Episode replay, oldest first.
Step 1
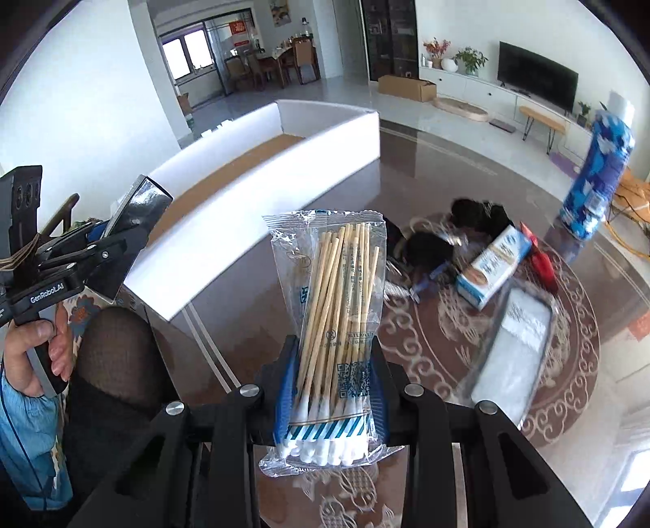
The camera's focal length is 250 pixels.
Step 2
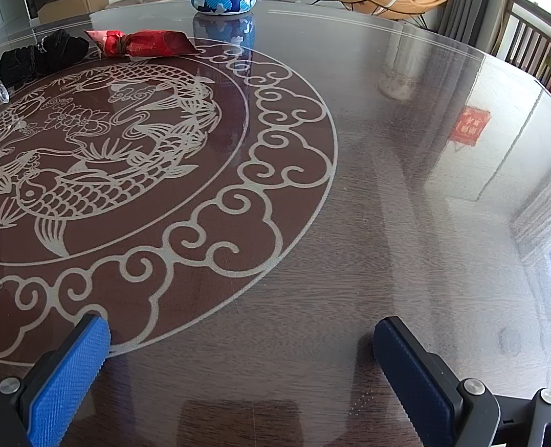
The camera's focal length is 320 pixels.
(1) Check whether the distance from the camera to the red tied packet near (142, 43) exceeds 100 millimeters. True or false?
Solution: True.
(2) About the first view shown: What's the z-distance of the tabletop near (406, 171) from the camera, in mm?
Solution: 432 millimeters from the camera.
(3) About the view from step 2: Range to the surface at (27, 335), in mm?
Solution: Around 99 millimeters.
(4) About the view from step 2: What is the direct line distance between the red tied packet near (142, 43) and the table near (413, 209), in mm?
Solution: My estimate is 260 millimeters.
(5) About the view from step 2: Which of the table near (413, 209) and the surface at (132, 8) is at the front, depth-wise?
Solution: The table near (413, 209).
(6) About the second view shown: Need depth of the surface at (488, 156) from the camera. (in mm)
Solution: Depth: 210 millimeters.
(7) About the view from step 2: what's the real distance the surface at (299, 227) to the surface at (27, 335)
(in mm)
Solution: Around 135 millimeters, point to point.
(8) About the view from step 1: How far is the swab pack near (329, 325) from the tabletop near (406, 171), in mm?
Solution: That's roughly 419 millimeters.
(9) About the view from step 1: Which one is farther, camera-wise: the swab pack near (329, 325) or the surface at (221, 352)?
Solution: The farther one is the surface at (221, 352).
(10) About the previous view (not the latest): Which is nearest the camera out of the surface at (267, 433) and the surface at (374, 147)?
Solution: The surface at (267, 433) is nearer the lens.
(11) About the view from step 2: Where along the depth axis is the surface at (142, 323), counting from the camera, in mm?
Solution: Its depth is about 112 millimeters.
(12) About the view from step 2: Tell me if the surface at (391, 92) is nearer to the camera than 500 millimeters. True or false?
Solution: True.
